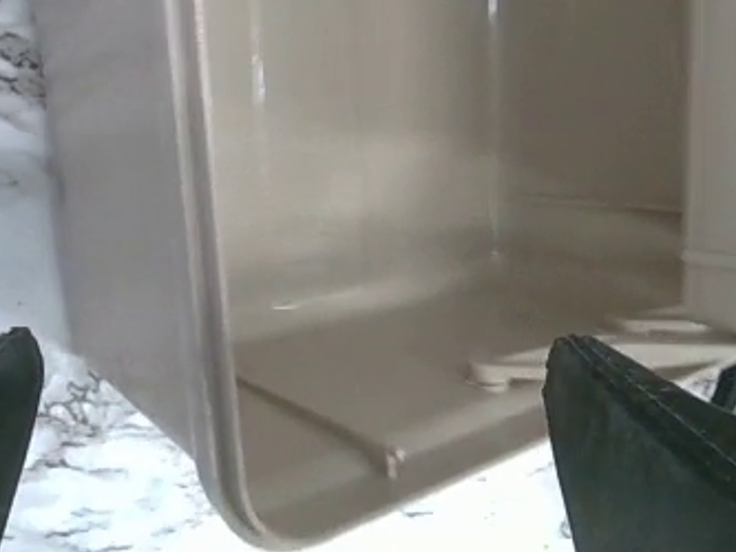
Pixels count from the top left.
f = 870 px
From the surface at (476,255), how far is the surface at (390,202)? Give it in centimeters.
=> Approx. 5.0 cm.
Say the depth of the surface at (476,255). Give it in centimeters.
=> Approx. 35.5 cm.
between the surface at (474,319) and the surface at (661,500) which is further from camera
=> The surface at (474,319).
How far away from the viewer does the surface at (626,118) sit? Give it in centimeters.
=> Approx. 31.0 cm.
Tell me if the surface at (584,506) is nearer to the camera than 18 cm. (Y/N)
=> Y.
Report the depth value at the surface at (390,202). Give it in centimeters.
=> Approx. 32.6 cm.
